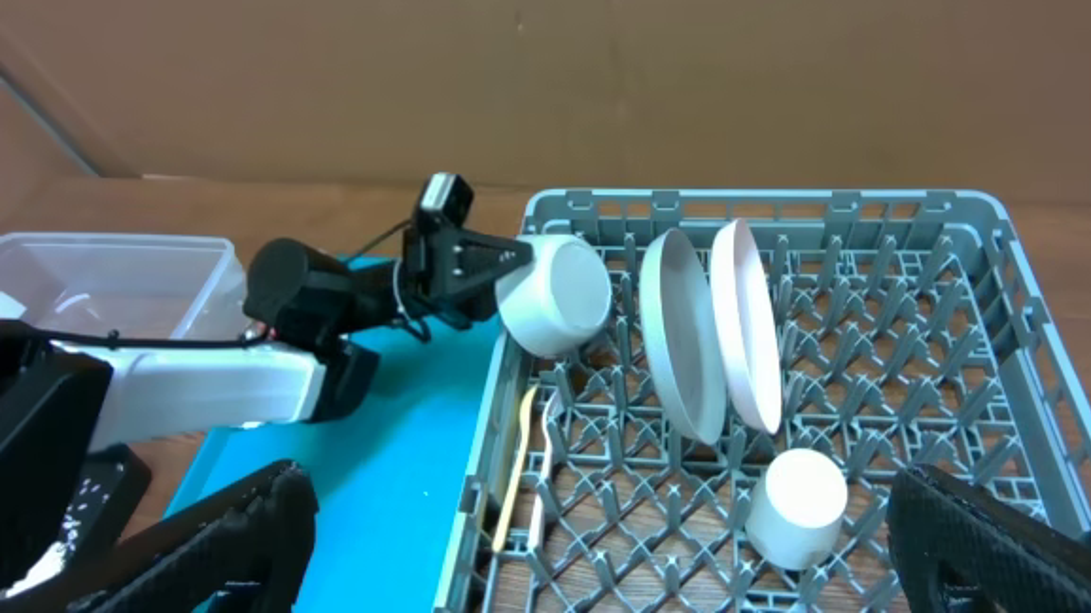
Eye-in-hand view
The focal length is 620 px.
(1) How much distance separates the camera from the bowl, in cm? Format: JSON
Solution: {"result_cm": 55.9}
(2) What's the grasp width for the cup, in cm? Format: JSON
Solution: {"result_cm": 6.1}
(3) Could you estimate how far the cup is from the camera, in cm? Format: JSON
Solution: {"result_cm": 43.4}
